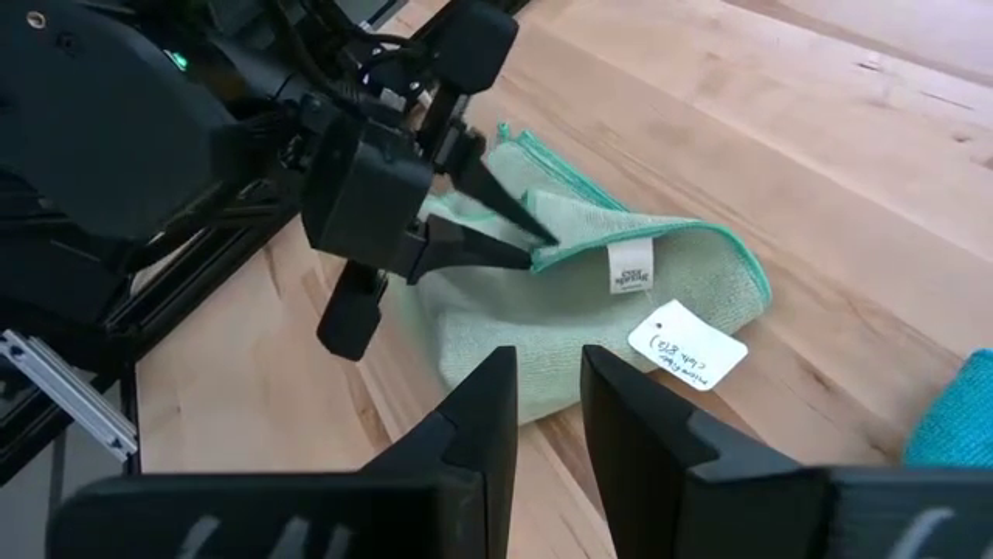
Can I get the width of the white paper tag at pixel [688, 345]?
33 mm
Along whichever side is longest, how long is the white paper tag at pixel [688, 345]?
49 mm
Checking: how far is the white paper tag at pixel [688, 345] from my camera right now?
269 mm
